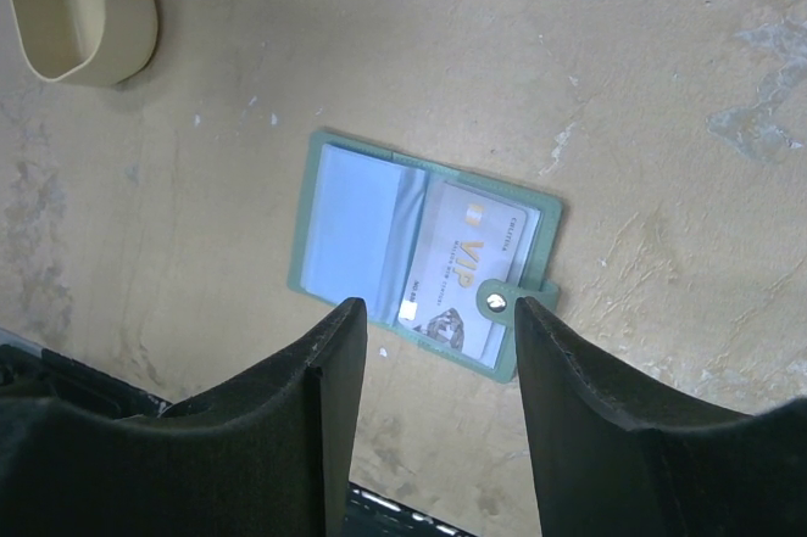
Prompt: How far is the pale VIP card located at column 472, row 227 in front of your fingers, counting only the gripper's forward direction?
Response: Roughly 10.6 cm ahead of the tips.

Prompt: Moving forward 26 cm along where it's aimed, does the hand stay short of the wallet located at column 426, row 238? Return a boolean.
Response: False

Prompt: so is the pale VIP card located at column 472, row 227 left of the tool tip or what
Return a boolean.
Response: False

